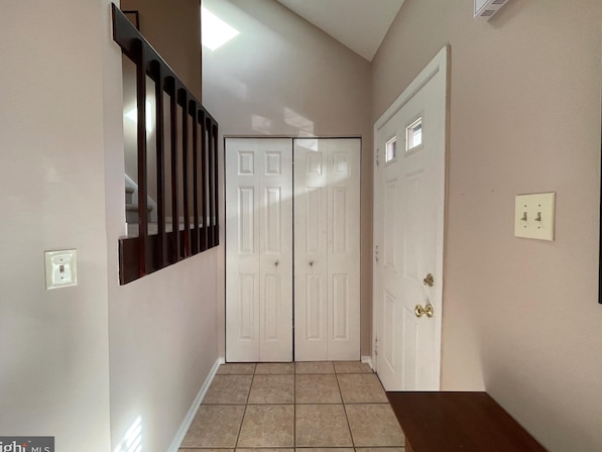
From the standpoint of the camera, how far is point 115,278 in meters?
1.02

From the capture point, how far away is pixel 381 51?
2.10 m

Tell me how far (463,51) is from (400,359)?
170 centimetres

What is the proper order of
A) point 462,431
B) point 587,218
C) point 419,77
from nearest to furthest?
point 587,218, point 462,431, point 419,77

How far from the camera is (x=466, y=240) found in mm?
1070

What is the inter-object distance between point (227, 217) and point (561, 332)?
2.25 metres

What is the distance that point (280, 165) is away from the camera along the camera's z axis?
8.11 ft

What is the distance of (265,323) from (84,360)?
1.71m

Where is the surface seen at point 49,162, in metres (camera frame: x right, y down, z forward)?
(-0.79, -0.20, 0.86)

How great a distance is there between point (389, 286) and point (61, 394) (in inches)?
70.2

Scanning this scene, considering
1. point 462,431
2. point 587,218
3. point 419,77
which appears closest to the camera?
point 587,218

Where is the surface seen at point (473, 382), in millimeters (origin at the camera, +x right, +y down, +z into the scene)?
(627, 569, 1034)

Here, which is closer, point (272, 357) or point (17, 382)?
point (17, 382)

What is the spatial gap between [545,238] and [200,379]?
2200 mm

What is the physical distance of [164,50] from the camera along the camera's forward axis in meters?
2.40

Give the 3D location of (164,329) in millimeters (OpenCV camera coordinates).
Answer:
(-714, 540, 1468)

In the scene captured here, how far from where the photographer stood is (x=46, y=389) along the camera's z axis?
88cm

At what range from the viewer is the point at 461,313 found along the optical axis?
1.11 meters

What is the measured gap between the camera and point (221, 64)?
7.83 ft

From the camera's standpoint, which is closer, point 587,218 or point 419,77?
point 587,218

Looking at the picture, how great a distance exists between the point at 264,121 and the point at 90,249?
184 centimetres

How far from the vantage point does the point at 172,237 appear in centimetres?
149

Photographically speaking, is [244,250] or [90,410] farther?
[244,250]
